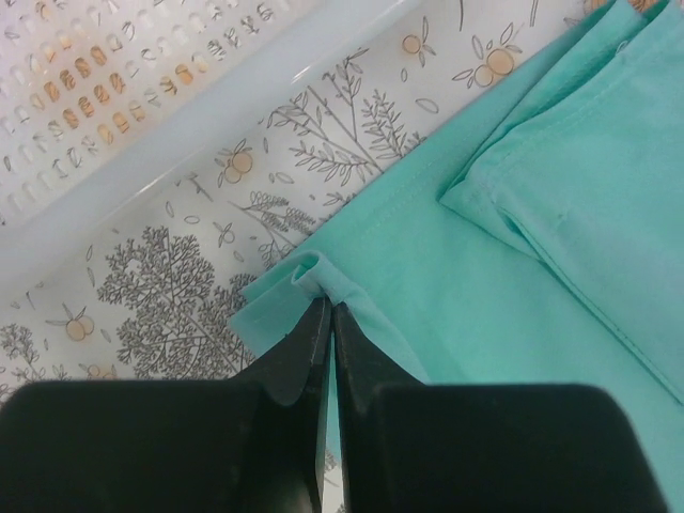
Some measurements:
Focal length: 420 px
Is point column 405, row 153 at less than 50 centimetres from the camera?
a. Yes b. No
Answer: a.
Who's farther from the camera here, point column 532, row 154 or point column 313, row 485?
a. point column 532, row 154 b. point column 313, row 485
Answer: a.
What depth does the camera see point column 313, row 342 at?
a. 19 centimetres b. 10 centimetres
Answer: b.
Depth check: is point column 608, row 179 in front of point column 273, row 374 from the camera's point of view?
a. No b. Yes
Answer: a.
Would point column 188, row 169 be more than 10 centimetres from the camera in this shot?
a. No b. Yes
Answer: b.
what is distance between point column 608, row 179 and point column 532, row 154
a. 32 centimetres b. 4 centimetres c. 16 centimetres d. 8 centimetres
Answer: b.
